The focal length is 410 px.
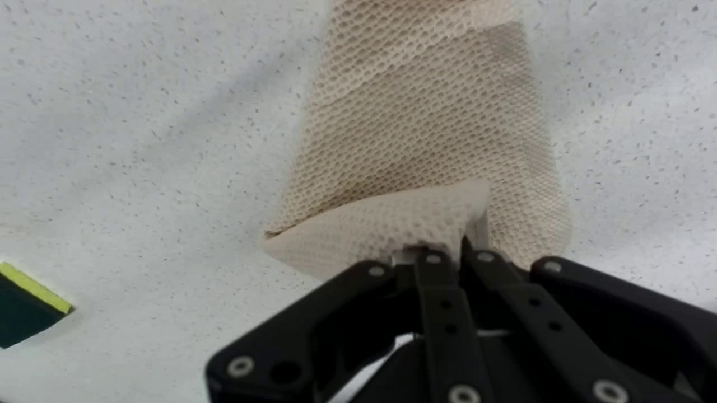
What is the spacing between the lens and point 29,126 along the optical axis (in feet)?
0.87

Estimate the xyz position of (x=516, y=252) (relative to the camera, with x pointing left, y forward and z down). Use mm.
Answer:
(-107, 284, 38)

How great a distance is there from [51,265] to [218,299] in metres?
0.14

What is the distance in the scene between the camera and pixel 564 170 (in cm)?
25.4

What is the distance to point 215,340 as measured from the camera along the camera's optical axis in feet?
1.31

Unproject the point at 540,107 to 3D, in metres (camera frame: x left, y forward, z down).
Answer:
(-0.100, 0.230, -0.051)

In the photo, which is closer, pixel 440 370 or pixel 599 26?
pixel 440 370

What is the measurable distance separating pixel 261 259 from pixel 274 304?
0.06m

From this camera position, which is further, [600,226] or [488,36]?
[600,226]

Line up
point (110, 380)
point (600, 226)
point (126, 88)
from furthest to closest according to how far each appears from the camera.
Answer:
point (110, 380) → point (600, 226) → point (126, 88)

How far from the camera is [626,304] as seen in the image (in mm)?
104

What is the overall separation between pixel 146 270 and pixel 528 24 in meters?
0.34

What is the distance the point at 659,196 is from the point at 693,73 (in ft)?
0.26

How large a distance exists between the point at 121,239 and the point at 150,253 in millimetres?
24

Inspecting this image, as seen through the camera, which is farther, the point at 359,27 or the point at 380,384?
the point at 359,27

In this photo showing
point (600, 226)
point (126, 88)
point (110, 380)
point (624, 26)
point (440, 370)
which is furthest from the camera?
point (110, 380)

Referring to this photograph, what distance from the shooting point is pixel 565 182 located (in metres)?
0.26

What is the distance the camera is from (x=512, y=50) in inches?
8.34

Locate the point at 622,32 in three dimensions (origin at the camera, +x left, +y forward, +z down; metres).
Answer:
(-0.130, 0.204, -0.082)

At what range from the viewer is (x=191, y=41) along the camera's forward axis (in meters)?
0.22

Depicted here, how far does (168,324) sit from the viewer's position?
0.39m

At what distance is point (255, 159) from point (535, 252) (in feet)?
0.66

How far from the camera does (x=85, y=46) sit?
230 millimetres
